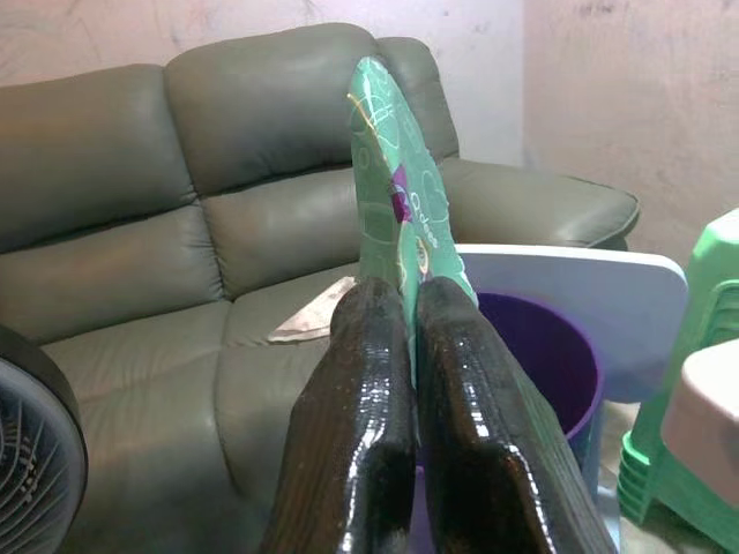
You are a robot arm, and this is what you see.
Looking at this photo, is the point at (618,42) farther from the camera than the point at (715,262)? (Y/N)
Y
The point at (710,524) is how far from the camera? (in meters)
0.788 m
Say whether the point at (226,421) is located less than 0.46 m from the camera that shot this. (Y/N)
N
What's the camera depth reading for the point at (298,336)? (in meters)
0.880 m
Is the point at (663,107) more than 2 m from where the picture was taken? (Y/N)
N
